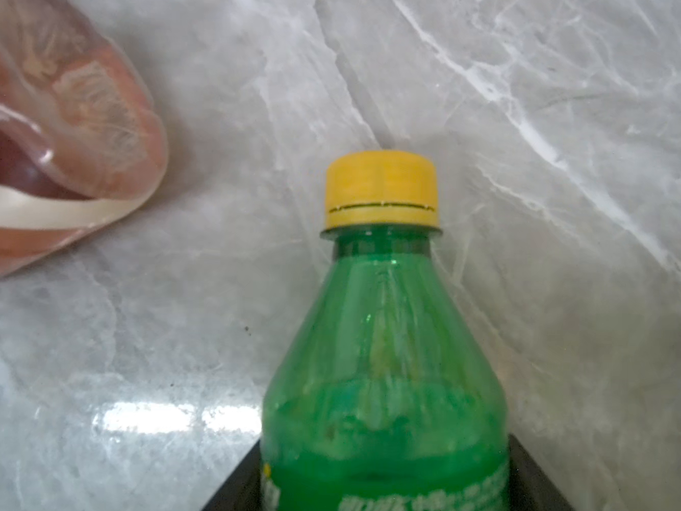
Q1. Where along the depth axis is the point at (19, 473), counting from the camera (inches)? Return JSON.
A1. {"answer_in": 5.0}

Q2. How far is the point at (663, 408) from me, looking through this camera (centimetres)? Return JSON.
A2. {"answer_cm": 11.4}

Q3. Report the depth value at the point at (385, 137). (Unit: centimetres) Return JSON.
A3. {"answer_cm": 12.4}

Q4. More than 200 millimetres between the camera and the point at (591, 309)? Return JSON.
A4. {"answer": false}

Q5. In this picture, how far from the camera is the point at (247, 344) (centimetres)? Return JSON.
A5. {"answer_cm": 12.4}

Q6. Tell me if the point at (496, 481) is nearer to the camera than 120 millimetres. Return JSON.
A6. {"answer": true}

